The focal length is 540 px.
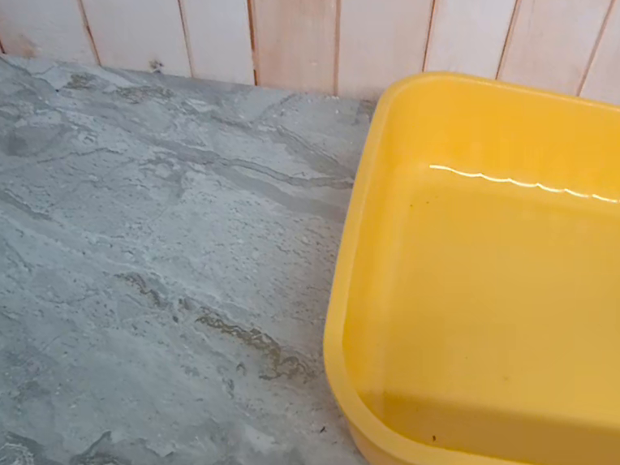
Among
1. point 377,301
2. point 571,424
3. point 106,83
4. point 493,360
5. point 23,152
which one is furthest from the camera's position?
point 106,83

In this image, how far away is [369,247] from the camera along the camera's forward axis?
296 mm

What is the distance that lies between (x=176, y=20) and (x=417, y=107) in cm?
20.8

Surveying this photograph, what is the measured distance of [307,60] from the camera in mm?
461

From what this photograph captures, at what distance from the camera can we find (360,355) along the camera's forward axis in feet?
0.933

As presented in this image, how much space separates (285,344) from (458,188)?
6.05 inches

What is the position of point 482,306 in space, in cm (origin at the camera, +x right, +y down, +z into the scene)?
(10.2, 4.2, 31.1)

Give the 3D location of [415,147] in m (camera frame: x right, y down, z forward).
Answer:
(0.073, -0.054, 0.368)

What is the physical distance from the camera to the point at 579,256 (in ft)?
1.086

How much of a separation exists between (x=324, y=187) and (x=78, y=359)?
16.7 centimetres

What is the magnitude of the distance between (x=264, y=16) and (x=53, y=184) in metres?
0.182

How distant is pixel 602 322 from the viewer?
30.1cm

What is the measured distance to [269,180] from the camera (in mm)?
386

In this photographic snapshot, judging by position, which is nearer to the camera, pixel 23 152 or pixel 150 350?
pixel 150 350

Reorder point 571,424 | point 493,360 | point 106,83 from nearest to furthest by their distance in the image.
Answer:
point 571,424, point 493,360, point 106,83

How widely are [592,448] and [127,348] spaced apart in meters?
0.245

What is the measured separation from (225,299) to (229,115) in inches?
6.01

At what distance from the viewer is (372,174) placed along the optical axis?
287 millimetres

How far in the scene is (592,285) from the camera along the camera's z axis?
1.041 feet

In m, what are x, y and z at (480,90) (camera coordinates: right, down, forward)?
(0.110, -0.087, 0.342)

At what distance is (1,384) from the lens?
0.301 meters

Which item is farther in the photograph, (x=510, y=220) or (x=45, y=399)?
(x=510, y=220)
